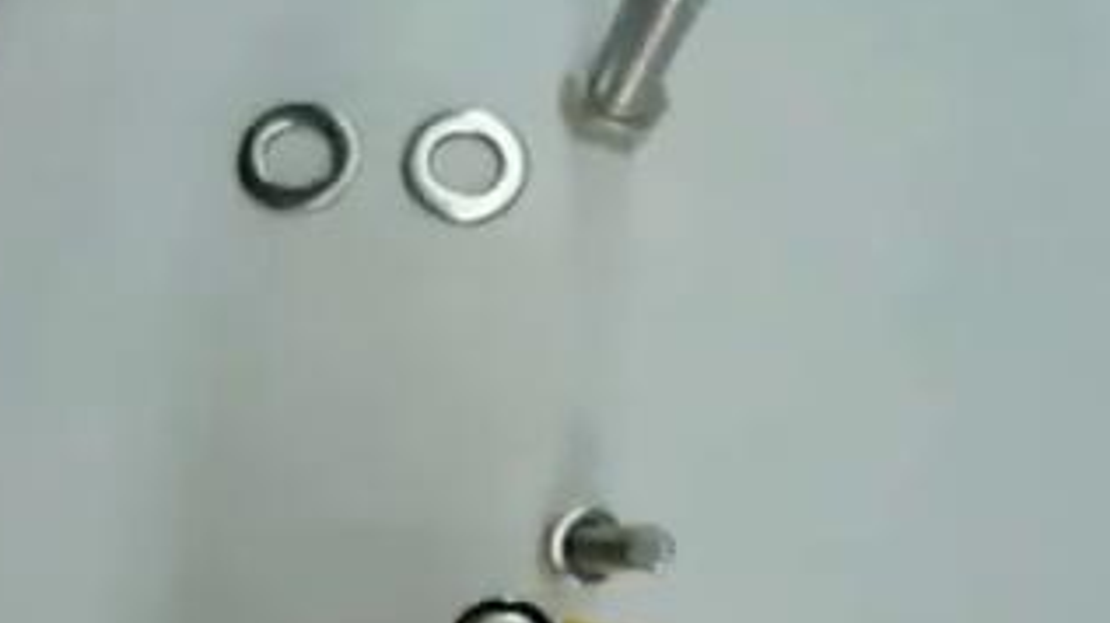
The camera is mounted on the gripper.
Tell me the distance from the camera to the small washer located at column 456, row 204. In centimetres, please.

21.0 centimetres

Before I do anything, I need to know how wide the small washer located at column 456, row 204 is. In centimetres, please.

3.5 centimetres

